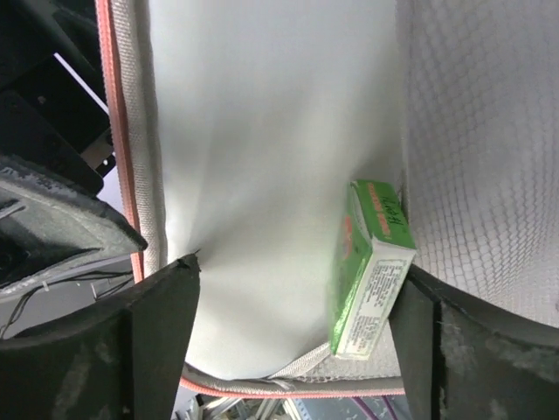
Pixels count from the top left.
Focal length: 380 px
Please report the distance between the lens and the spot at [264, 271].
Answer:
152 millimetres.
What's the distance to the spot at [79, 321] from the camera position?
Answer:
82 millimetres.
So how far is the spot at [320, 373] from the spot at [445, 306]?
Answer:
123 millimetres.
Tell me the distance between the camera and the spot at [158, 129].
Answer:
118 millimetres.
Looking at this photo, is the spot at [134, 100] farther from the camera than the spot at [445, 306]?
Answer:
Yes.
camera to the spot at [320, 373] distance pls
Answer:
193 millimetres.
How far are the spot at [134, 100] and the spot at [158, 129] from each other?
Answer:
11 millimetres.
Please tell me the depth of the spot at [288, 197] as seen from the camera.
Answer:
133 millimetres.
